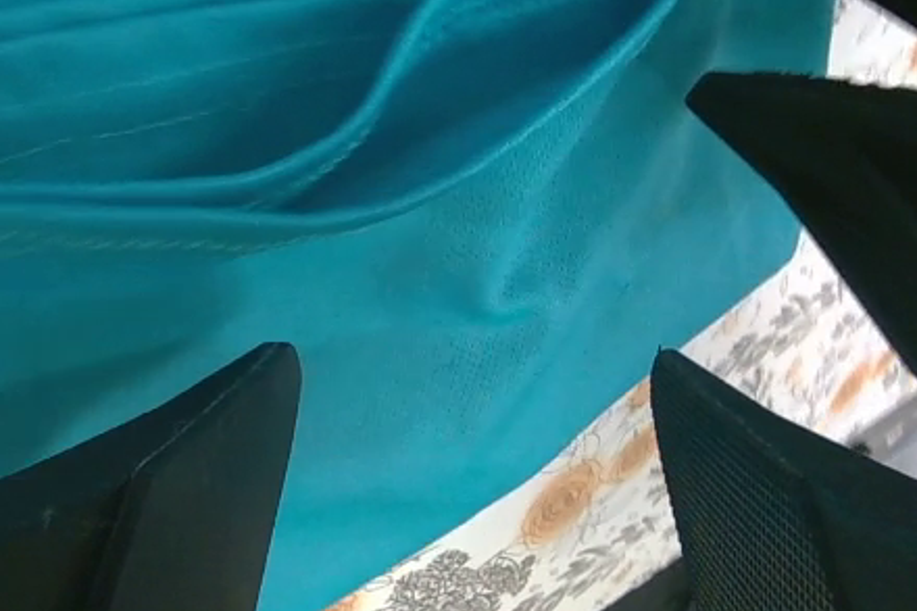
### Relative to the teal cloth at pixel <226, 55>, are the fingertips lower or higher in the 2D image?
lower

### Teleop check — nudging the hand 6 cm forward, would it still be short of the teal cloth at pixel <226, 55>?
no

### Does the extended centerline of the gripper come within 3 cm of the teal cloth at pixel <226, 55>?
no

